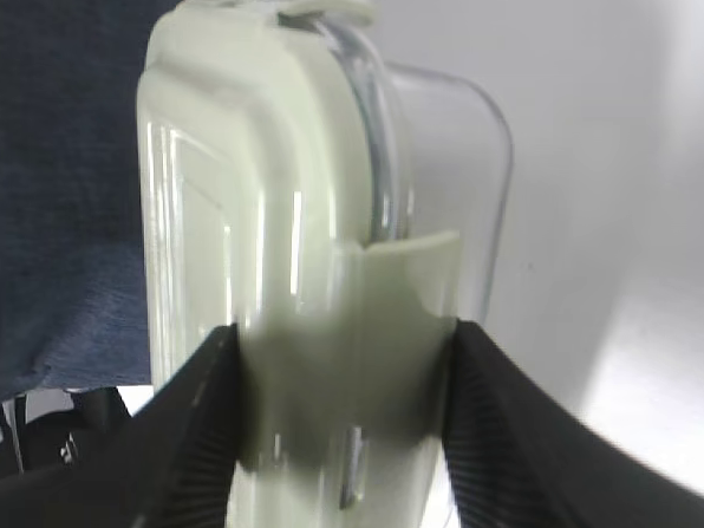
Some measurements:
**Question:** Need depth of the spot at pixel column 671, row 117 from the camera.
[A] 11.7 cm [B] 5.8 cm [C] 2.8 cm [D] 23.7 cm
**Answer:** [A] 11.7 cm

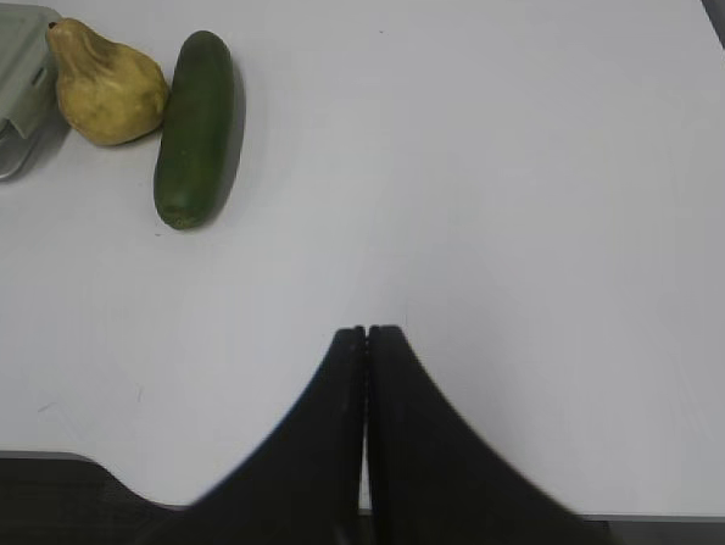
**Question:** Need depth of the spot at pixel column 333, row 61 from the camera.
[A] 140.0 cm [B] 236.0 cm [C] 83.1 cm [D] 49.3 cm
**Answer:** [D] 49.3 cm

